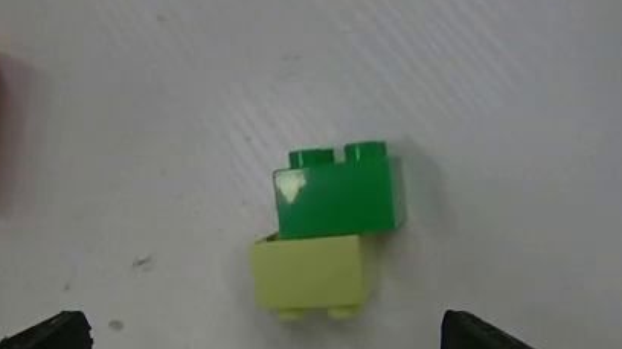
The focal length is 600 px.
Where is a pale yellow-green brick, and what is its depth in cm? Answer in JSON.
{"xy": [307, 275], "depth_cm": 16.2}
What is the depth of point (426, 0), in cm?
17.3
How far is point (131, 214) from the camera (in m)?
0.214
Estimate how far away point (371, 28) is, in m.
0.178
